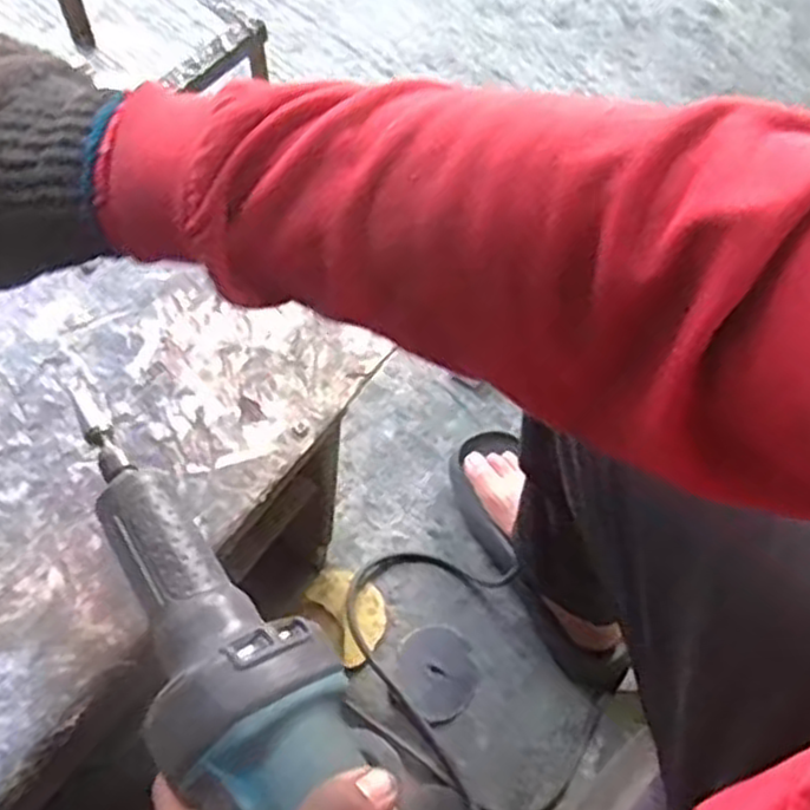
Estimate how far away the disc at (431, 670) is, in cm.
90.9
